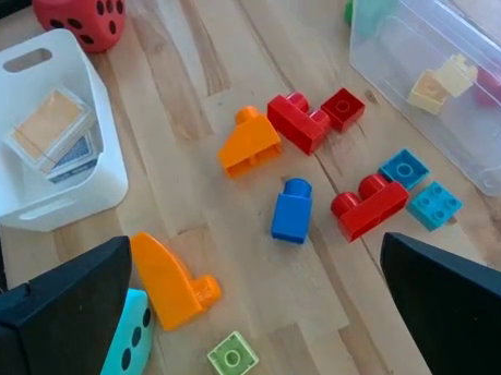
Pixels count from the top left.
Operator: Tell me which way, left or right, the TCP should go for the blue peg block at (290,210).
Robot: I'm going with right.
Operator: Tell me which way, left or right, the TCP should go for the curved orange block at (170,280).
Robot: I'm going with left.
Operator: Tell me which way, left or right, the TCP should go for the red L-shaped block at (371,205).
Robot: I'm going with right.
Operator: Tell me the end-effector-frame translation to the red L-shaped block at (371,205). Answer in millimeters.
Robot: The TCP reaches the red L-shaped block at (371,205) after a tool-frame translation of 114 mm right, 64 mm down and 197 mm forward.
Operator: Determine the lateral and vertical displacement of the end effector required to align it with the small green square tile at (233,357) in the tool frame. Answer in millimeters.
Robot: In the gripper's frame, pointing the fingers straight at the small green square tile at (233,357) calls for a shift of 9 mm left and 184 mm down.
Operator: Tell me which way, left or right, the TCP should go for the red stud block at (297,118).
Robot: I'm going with right.
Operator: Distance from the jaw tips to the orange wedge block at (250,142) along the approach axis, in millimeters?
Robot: 257 mm from the fingertips.
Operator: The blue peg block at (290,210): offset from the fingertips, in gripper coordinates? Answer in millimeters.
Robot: In the end effector's own frame, reaching the blue peg block at (290,210) takes a move of 44 mm right, 73 mm down and 206 mm forward.
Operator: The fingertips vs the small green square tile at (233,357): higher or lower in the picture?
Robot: The fingertips are higher in the picture.
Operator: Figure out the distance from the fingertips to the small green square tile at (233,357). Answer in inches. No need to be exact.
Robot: Around 9 in to the small green square tile at (233,357).
